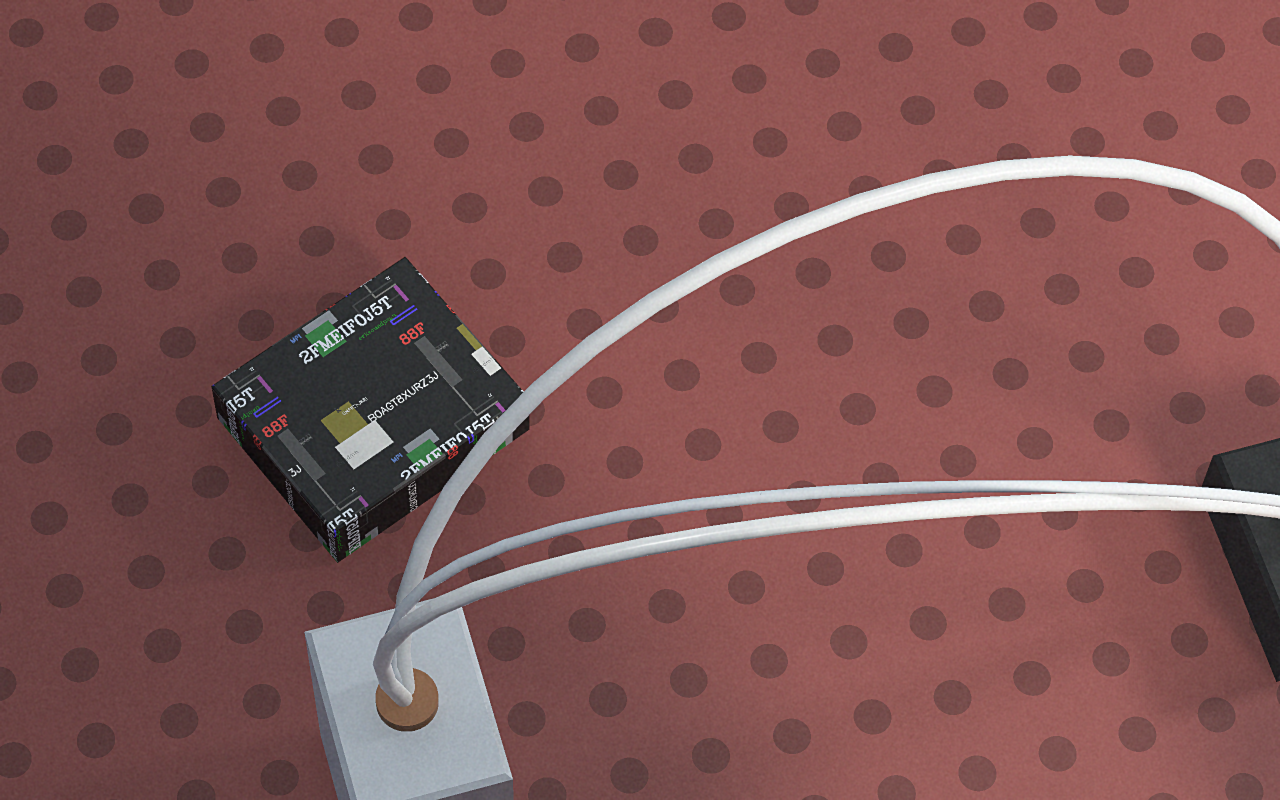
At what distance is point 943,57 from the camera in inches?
55.09

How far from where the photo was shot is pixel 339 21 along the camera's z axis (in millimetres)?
1401

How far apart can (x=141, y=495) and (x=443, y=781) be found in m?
0.21

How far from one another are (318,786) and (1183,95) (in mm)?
435

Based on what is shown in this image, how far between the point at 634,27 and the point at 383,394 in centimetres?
20.1

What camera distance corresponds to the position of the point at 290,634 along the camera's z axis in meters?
1.28

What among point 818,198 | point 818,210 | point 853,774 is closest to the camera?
point 818,210

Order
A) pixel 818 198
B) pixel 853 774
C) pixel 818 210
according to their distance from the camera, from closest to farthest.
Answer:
pixel 818 210 < pixel 853 774 < pixel 818 198

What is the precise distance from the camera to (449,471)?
51.14 inches

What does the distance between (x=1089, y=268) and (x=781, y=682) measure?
0.686 ft

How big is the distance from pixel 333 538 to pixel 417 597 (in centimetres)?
14.9

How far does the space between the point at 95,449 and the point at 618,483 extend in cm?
19.3

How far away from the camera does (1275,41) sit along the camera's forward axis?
1.41 m

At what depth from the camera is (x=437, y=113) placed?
1383 millimetres

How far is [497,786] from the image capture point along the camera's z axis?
1160 millimetres

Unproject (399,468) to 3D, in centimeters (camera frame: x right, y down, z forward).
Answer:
(-8.6, 2.5, 128.2)

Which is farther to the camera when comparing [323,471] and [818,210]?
[323,471]

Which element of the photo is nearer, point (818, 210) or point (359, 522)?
point (818, 210)

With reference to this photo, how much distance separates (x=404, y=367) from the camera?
130.1 cm

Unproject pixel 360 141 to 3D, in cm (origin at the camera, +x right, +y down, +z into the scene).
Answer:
(-10.8, -10.0, 137.6)

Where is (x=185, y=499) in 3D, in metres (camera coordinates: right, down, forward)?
(-0.166, 0.036, 1.305)

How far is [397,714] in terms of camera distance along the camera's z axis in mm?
1160

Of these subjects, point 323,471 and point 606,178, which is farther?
point 606,178
